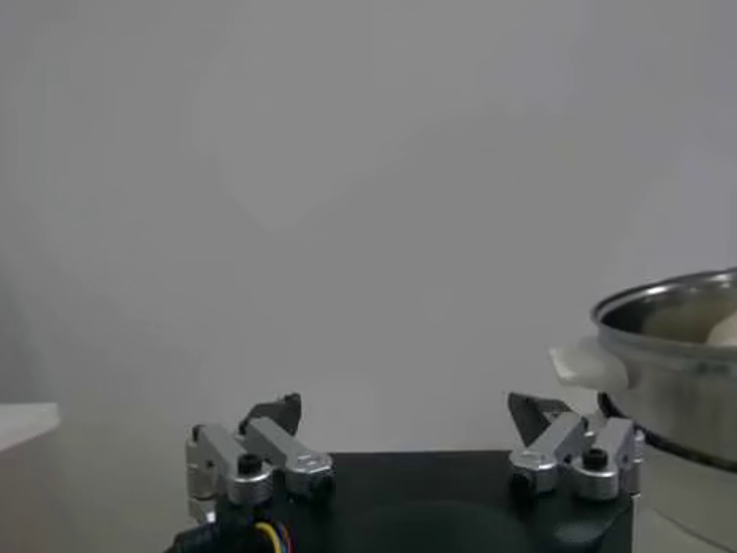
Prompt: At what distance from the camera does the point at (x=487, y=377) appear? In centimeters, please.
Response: Approx. 69.1 cm.

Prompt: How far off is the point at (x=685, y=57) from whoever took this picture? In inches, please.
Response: Approx. 24.8 in.

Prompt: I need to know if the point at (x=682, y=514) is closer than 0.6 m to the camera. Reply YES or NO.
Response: YES.

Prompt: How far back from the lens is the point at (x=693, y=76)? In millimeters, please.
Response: Approx. 630 mm.

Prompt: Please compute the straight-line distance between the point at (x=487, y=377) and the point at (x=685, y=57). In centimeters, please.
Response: Approx. 47.0 cm.

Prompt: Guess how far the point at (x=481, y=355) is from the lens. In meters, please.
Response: Approx. 0.689 m.

